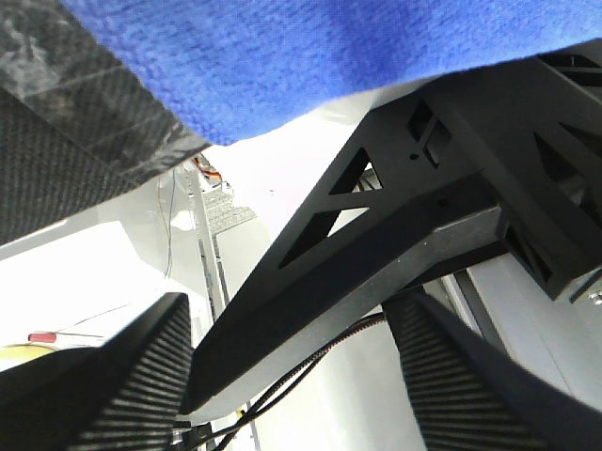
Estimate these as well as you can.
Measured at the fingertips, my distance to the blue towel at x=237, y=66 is 3 inches.
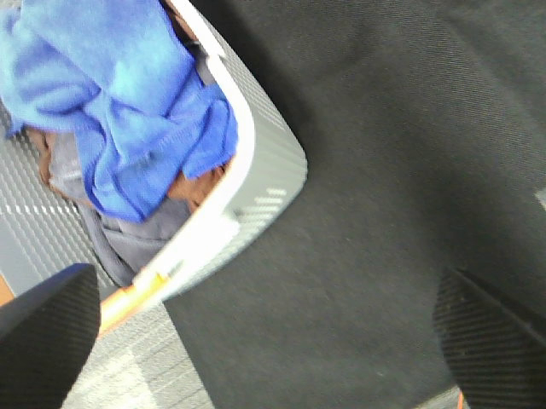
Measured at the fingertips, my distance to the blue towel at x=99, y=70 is 15 inches.
